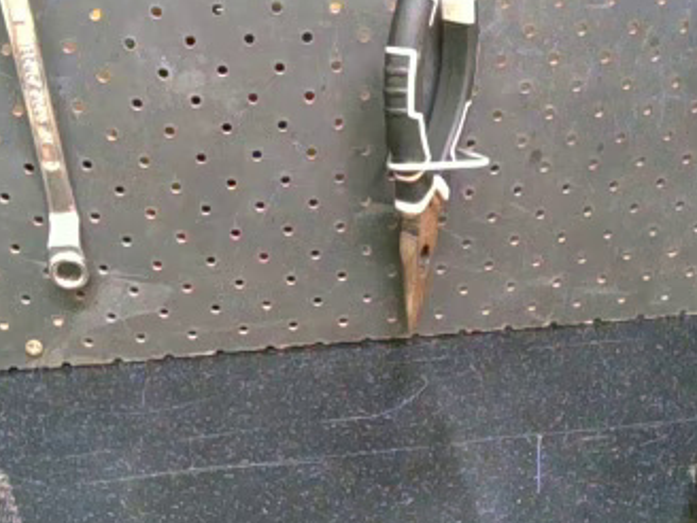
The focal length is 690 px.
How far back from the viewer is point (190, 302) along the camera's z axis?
1.137 feet

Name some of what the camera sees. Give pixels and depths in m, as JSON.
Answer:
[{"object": "wrench", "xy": [32, 75], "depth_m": 0.286}]

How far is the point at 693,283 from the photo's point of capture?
1.272ft

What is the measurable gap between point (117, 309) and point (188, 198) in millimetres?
68

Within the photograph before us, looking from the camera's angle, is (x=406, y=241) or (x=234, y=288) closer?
(x=406, y=241)

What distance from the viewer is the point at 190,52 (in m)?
0.30

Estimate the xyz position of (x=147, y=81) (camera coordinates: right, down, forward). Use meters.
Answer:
(-0.089, -0.080, 0.303)

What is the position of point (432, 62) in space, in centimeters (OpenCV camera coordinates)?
(3.9, -9.2, 31.9)

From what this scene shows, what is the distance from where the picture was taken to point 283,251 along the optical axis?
0.34 metres

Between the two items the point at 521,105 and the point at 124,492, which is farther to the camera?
the point at 521,105

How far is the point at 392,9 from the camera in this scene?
310 millimetres

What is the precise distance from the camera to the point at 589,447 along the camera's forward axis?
0.31 m

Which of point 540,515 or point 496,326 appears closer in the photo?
point 540,515

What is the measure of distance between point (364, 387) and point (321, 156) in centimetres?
11.5

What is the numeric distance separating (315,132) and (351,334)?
11.0 centimetres

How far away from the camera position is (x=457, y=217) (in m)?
0.35

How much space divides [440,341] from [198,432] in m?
0.14

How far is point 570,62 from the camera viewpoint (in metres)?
0.33
